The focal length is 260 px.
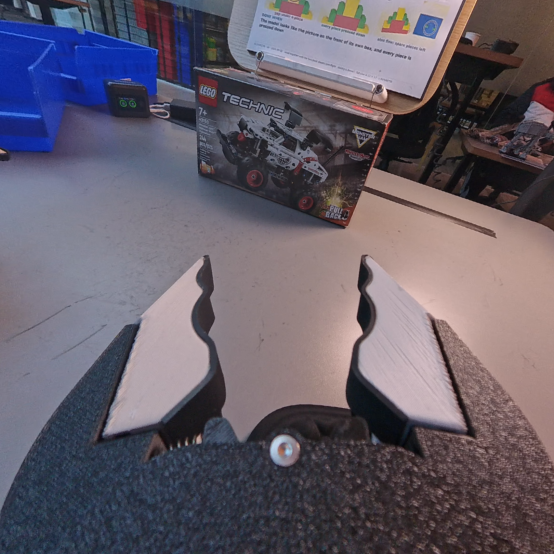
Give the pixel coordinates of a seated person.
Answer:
(546,101)

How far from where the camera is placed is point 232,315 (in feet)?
0.787

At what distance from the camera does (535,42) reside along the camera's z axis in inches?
98.89

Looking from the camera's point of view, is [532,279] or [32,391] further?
[532,279]

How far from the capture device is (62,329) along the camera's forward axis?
0.204m

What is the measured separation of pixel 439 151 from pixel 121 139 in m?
1.938

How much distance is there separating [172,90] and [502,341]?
3.614 feet

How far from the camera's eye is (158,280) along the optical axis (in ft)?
0.843

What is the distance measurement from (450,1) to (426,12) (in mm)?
29

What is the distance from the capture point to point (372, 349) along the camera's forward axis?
0.077m

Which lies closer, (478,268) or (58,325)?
(58,325)

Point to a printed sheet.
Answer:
[347, 20]

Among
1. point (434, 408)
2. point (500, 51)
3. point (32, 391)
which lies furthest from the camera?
point (500, 51)

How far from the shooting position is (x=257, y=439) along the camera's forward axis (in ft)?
0.503

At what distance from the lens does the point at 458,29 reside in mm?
346

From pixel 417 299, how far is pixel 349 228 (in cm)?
15.1

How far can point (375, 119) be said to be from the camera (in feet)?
1.006

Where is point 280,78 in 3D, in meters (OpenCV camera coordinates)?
(0.008, -0.320, 0.432)

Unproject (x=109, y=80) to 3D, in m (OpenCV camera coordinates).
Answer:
(-0.340, -0.402, 0.563)
